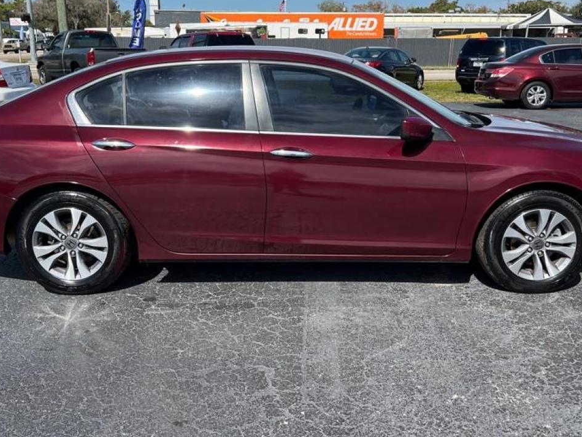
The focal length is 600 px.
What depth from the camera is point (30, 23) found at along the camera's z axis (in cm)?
2745

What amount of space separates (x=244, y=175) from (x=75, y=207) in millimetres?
1120

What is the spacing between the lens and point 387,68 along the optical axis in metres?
17.5

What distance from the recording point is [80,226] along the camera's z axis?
154 inches

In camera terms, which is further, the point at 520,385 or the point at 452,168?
the point at 452,168

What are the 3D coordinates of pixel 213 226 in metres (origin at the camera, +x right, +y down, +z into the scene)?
(-0.50, 0.05, 3.89)

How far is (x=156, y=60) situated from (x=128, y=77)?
0.22 metres

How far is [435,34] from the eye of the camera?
186 feet

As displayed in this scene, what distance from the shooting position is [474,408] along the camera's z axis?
2833 millimetres

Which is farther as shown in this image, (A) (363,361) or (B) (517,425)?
(A) (363,361)

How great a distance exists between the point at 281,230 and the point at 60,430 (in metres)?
1.76

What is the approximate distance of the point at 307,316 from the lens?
3757 millimetres

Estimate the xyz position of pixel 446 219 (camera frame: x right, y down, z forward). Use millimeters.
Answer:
(1009, 5, 3870)

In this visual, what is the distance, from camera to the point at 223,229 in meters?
3.89

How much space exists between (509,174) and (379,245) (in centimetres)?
95

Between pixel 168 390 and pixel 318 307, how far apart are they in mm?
1225

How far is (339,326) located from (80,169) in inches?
74.4

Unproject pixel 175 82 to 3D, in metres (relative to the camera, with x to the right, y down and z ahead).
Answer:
(-0.76, -0.89, 3.91)

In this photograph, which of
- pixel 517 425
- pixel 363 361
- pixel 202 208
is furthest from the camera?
pixel 202 208

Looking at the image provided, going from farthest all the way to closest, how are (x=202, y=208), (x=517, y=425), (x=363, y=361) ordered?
(x=202, y=208) → (x=363, y=361) → (x=517, y=425)

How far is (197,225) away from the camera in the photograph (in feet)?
12.8

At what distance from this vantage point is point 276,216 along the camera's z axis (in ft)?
12.6

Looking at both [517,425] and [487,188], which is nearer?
[517,425]
